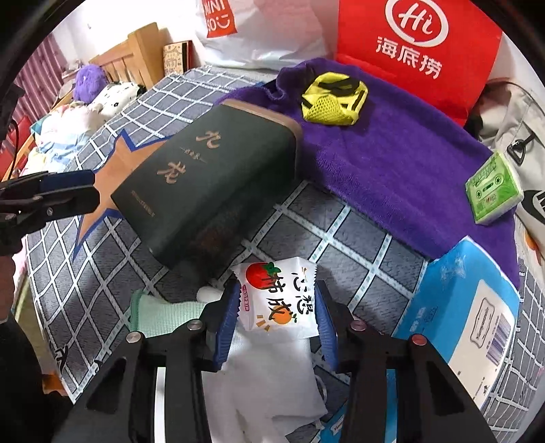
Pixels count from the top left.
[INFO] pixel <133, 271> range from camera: 14.6 centimetres.
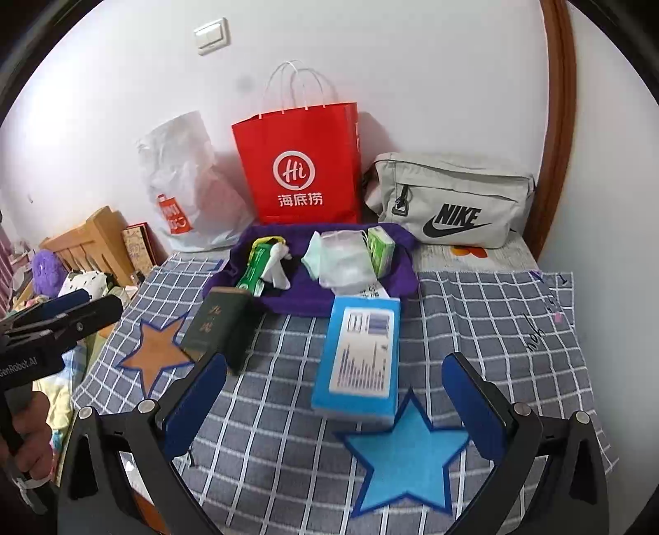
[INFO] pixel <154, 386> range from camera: 31.1 centimetres.
